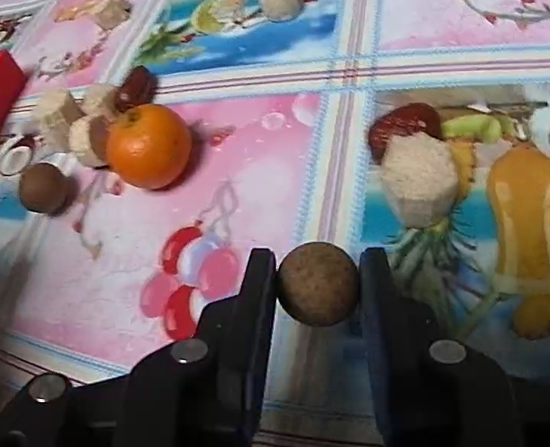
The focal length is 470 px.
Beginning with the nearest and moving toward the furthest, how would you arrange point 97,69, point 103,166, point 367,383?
point 367,383
point 103,166
point 97,69

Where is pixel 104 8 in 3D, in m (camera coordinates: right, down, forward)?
(-0.117, -0.138, 0.275)

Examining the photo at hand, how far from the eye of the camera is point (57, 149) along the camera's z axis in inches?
9.04

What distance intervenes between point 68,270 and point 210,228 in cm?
6.9

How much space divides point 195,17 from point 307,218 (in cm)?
16.3

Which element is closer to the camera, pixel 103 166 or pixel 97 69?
pixel 103 166

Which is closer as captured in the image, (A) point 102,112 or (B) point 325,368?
(B) point 325,368

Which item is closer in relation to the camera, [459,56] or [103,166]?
[459,56]

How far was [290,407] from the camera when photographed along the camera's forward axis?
0.13 m

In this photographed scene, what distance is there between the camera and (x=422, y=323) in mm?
87

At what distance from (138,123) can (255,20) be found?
0.10 metres

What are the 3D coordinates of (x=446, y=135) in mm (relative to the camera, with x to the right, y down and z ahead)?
(63, -32, 163)

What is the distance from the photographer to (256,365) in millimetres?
83

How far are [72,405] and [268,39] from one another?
7.85 inches

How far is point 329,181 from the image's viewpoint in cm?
17.0

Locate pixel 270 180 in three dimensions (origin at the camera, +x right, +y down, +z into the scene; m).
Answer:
(-0.002, -0.016, 0.179)

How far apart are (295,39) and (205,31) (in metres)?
0.06

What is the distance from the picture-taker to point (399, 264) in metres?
0.14

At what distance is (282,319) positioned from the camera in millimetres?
148

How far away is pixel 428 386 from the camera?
7.3 centimetres

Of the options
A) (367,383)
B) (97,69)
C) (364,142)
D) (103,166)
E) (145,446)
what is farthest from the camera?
(97,69)

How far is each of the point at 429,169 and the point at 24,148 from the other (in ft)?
0.74

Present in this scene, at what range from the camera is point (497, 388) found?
6.6cm
